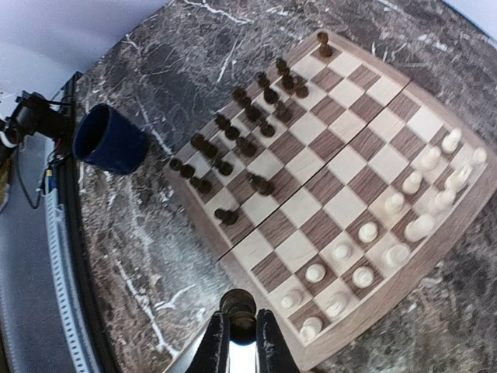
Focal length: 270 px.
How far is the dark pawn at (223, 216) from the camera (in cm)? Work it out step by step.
Actual span ≈ 2.4 cm
Endpoints: (214, 215), (237, 219)
Span in the image = sqrt((237 - 214)^2 + (219 - 215)^2) = 23 px
Distance = focal length * actual span / span in the image = 270 * 2.4 / 23 = 28.2 cm
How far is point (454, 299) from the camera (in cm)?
18.6
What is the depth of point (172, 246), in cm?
32.3
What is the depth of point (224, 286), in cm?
28.3
